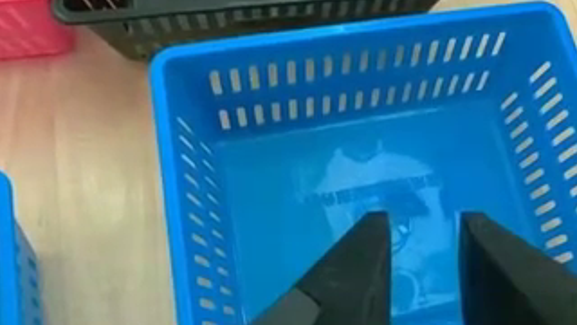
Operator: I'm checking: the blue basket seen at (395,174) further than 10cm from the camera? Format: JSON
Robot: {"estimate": true}
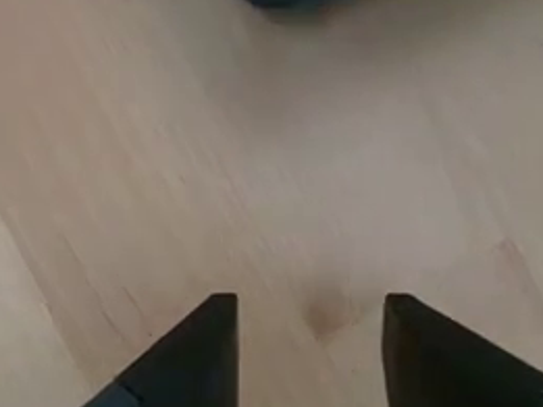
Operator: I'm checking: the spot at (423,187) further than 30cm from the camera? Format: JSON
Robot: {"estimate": false}
